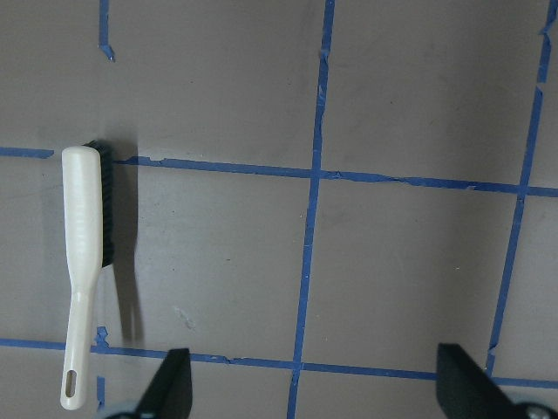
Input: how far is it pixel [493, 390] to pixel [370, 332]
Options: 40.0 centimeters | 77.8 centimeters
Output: 40.0 centimeters
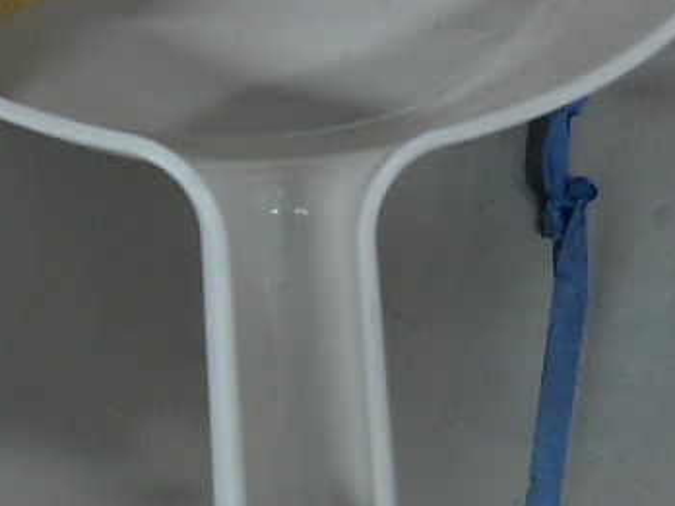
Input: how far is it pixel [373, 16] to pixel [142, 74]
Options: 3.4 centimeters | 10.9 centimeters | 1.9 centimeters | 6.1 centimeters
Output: 6.1 centimeters
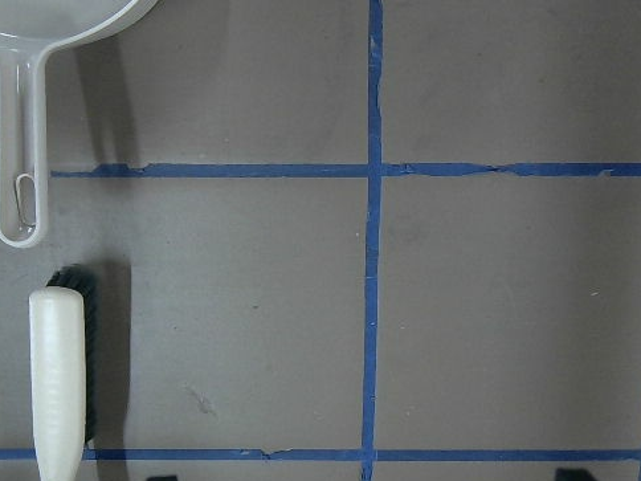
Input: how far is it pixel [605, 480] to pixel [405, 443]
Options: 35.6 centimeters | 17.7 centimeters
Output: 17.7 centimeters
